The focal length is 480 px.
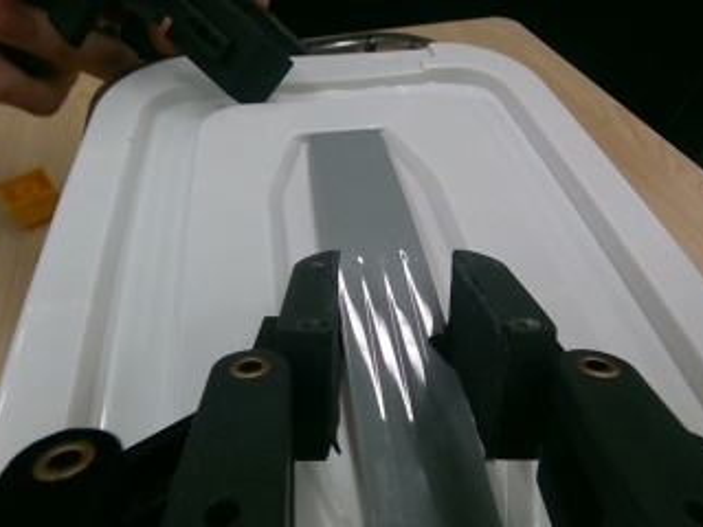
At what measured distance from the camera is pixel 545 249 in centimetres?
14.5

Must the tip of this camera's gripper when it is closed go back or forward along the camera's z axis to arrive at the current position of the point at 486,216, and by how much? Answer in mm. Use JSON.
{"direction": "forward", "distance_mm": 42}

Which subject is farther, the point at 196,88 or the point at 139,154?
the point at 196,88

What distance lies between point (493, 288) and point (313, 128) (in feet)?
0.383

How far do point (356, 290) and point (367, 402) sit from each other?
28 millimetres

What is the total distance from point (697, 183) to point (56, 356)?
0.432 meters

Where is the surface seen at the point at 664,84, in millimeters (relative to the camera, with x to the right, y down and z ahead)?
(821, -470, 1235)

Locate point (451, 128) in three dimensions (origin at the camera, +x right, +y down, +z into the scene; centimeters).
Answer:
(3.8, -5.2, 18.2)

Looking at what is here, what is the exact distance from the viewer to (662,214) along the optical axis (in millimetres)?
341

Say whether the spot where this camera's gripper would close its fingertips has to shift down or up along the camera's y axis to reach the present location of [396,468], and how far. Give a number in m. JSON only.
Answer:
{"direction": "down", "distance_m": 0.028}

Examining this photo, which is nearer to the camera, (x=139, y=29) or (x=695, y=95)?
(x=139, y=29)

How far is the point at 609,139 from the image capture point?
40.2 cm

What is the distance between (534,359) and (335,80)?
153mm

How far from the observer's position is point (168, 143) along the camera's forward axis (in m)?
0.178

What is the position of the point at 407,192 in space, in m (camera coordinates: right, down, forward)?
(0.018, -0.023, 0.154)

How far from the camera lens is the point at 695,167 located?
378 mm

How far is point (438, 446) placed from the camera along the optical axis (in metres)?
0.086

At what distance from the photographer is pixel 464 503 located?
0.263 ft

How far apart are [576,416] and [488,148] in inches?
5.25

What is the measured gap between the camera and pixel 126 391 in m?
0.113

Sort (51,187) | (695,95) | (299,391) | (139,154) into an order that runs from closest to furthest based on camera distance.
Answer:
(299,391)
(139,154)
(51,187)
(695,95)

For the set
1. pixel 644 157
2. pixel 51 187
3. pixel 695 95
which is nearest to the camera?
pixel 51 187

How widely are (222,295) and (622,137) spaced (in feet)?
1.306

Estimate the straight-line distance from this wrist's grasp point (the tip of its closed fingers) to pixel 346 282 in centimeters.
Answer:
1.2

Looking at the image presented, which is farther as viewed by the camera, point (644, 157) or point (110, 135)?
point (644, 157)

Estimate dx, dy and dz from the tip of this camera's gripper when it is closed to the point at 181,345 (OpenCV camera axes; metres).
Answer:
(-0.054, 0.013, 0.011)

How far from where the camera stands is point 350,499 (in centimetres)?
8.4
